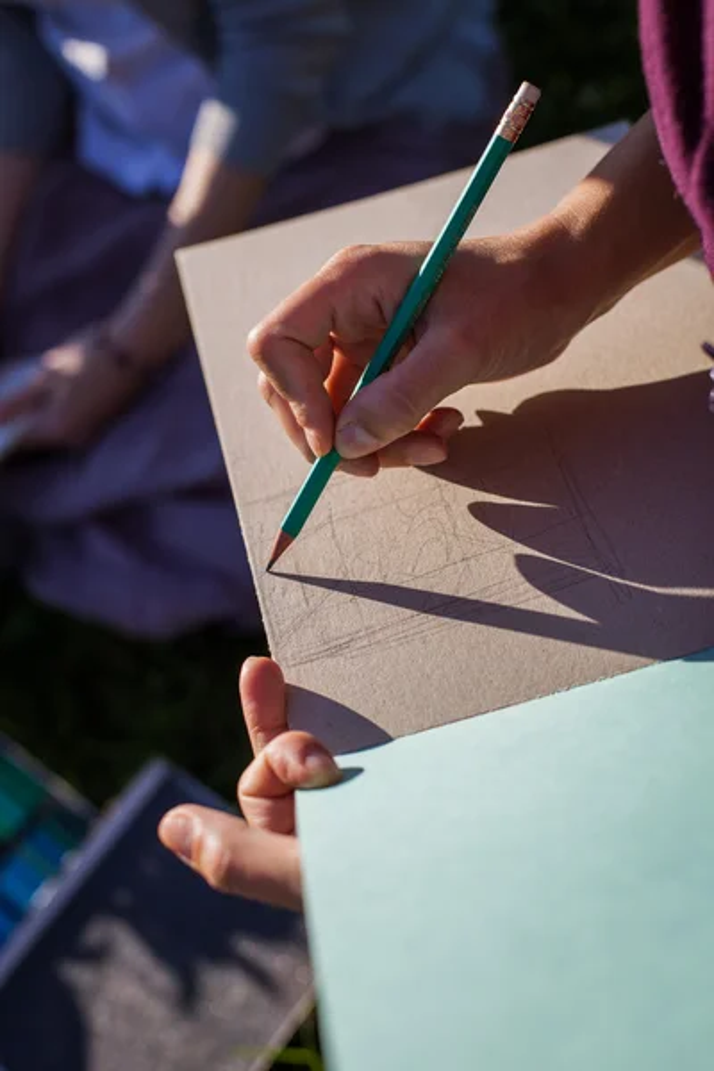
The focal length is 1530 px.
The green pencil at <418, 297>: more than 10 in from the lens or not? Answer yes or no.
Yes
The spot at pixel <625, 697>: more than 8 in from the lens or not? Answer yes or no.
Yes
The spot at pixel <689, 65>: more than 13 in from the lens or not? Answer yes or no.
Yes
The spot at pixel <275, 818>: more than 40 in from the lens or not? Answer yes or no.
No
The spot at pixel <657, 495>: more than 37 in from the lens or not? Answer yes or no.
No
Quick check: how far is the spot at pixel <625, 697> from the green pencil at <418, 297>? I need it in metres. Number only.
0.143
